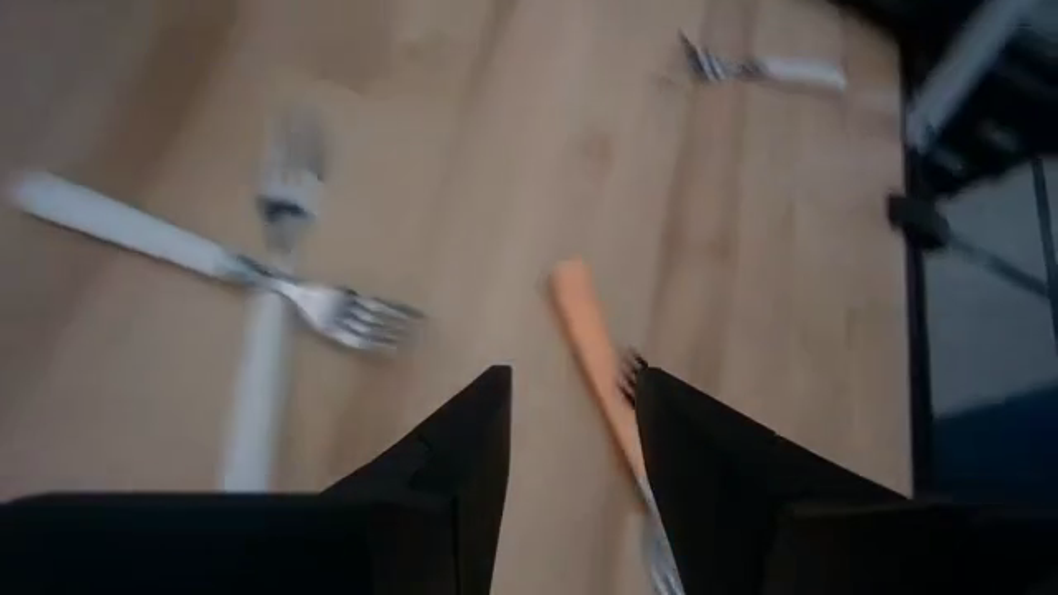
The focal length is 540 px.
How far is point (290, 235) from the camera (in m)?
0.24
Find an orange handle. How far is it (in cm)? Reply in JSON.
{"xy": [574, 298], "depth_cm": 27.5}
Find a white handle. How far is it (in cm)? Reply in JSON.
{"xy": [53, 199], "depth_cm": 21.1}
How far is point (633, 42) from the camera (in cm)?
35.8
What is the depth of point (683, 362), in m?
0.30
